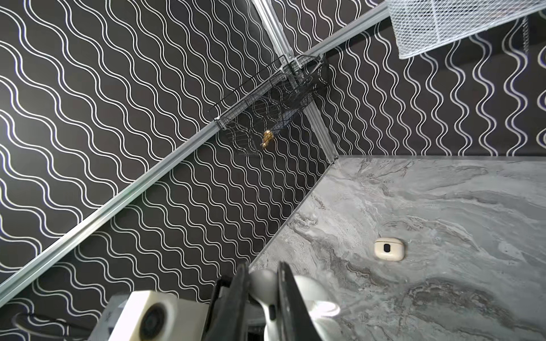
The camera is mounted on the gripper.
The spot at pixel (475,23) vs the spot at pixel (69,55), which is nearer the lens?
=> the spot at pixel (475,23)
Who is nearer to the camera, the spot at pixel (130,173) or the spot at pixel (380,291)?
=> the spot at pixel (380,291)
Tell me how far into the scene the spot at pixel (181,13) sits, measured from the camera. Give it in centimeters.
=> ~51.4 centimetres
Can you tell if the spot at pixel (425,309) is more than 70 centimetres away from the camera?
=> no
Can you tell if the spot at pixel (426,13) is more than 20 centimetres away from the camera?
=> yes
